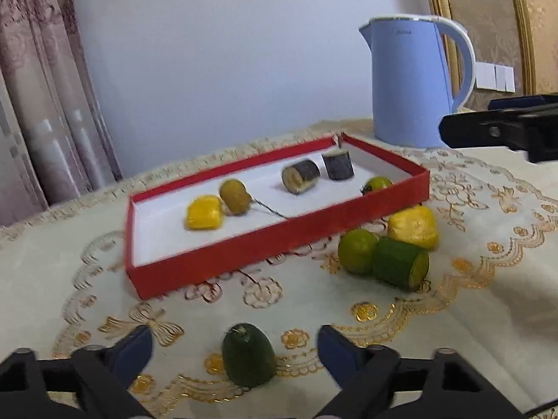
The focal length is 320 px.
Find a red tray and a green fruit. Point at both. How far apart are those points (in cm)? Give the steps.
Red tray: pixel (186, 267), depth: about 25.8 cm
Green fruit: pixel (248, 354), depth: about 16.2 cm
Offset across the image: about 6.2 cm
Depth offset = 25.8 - 16.2 = 9.6 cm
Straight-line distance = sqrt(offset across the image^2 + depth offset^2) = sqrt(6.2^2 + 9.6^2) = 11.4 cm
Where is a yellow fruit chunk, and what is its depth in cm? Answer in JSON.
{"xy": [414, 224], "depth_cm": 24.0}
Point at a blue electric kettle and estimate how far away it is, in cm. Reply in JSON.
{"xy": [412, 83], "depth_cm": 40.5}
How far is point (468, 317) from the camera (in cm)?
17.4
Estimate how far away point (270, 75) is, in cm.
103.0
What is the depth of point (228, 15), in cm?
91.2
